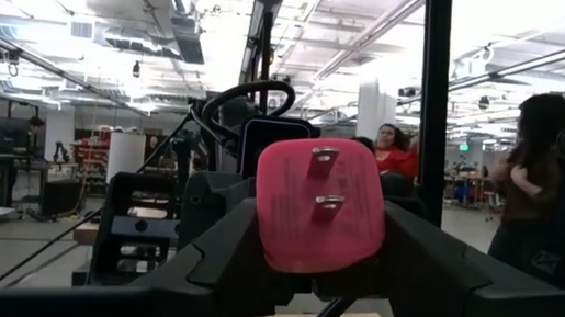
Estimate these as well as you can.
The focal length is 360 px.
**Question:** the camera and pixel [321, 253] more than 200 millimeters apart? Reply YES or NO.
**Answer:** NO

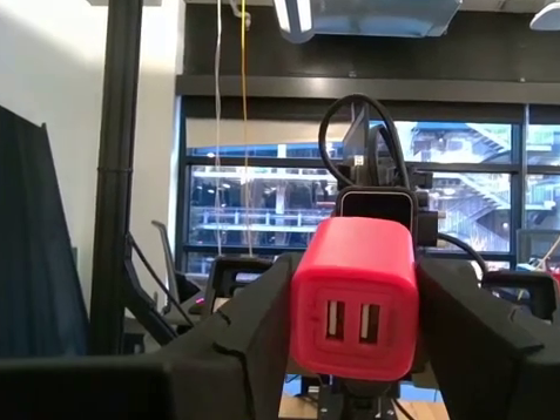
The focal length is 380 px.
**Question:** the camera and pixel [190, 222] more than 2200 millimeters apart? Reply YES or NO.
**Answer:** YES

